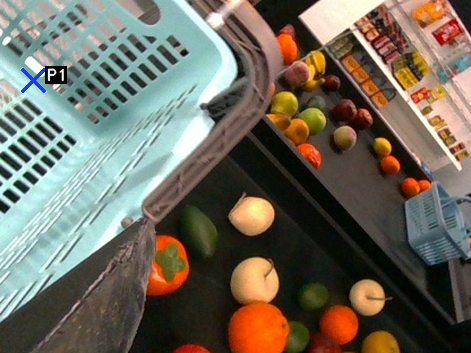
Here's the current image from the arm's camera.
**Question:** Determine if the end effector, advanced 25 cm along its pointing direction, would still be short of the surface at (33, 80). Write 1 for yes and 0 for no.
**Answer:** 1

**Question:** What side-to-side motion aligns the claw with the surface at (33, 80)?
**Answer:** Left 26.6 cm

